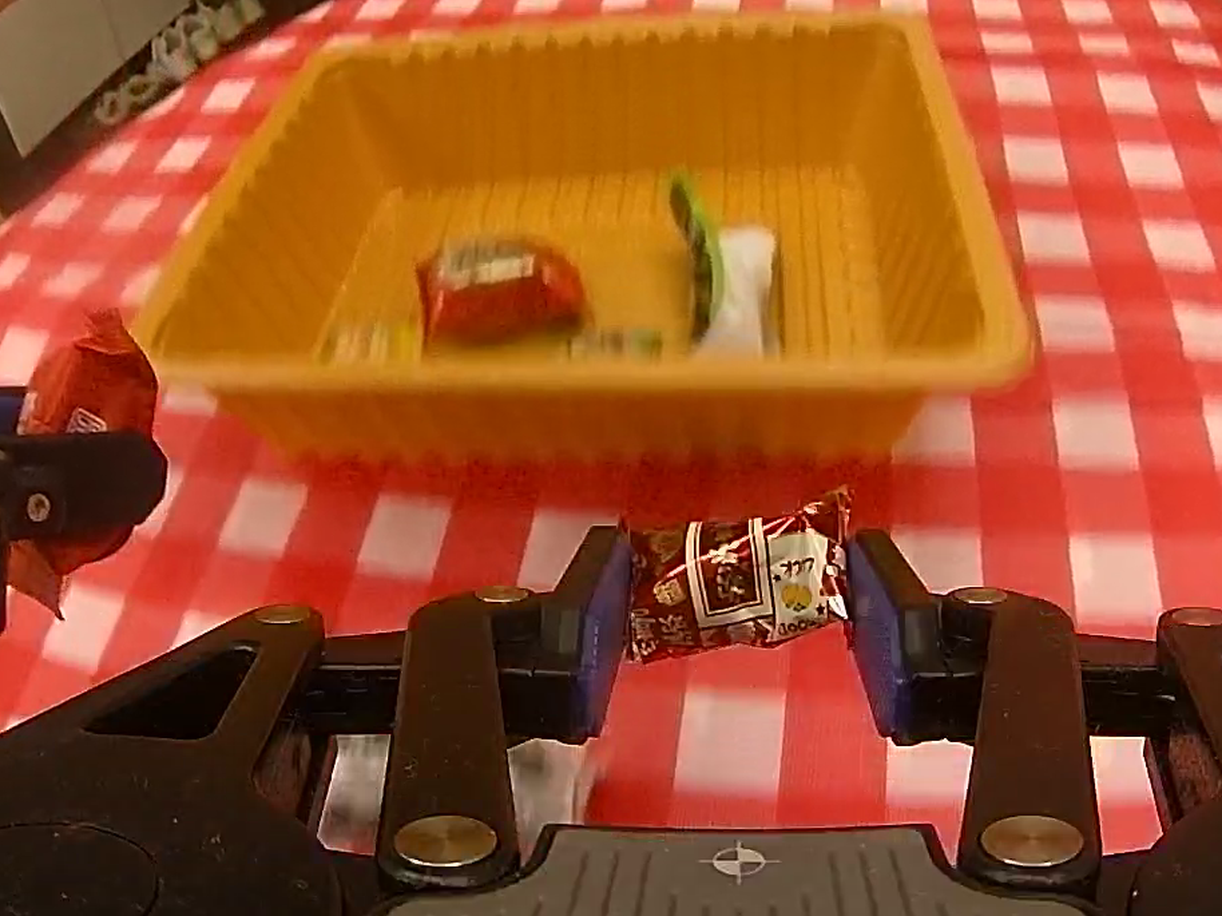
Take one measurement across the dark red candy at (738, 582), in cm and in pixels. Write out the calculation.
True span ≈ 1.8 cm
Endpoints: (727, 522), (751, 646)
Span in the image = √((751 - 727)² + (646 - 522)²) = 126 px
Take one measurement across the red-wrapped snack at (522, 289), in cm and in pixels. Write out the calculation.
True span ≈ 5.9 cm
Endpoints: (420, 298), (583, 285)
Span in the image = √((583 - 420)² + (298 - 285)²) = 164 px
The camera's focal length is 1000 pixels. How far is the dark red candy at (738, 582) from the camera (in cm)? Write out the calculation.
Depth = focal length · true span / span in the image = 1000 · 1.8 / 126 = 14.3 cm
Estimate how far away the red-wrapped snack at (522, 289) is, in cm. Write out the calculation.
Depth = focal length · true span / span in the image = 1000 · 5.9 / 164 = 36.0 cm
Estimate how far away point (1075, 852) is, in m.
0.056
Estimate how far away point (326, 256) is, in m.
0.388
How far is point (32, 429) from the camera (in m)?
0.162
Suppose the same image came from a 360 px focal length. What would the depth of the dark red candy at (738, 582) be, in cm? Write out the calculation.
Depth = focal length · true span / span in the image = 360 · 1.8 / 126 = 5.1 cm
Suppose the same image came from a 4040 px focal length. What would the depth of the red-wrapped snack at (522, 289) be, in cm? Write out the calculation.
Depth = focal length · true span / span in the image = 4040 · 5.9 / 164 = 145.3 cm
